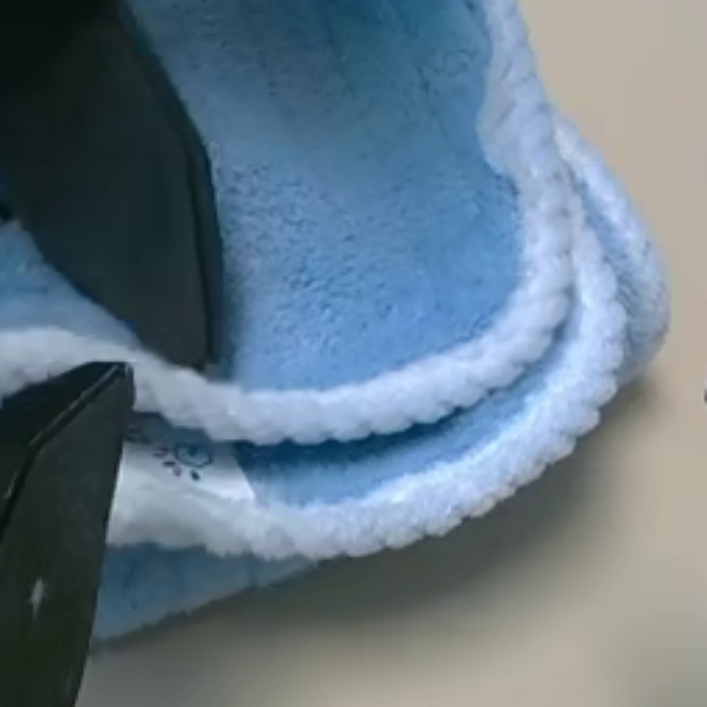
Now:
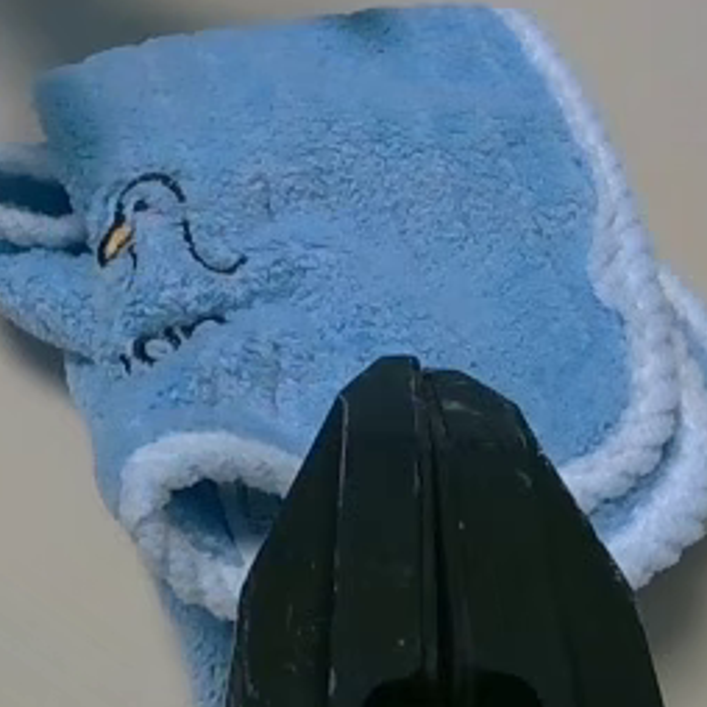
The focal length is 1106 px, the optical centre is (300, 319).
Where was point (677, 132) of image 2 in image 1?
out of view
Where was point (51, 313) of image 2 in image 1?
out of view
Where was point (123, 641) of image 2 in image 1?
out of view
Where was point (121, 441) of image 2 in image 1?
out of view
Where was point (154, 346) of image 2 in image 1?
out of view
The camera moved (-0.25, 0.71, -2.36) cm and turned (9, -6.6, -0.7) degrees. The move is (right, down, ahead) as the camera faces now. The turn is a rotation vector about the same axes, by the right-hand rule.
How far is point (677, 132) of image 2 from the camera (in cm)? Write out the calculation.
In image 1: out of view, so can't triangulate
Depth ≈ 29.9 cm
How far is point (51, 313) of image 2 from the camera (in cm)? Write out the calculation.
In image 1: out of view, so can't triangulate
Depth ≈ 21.9 cm
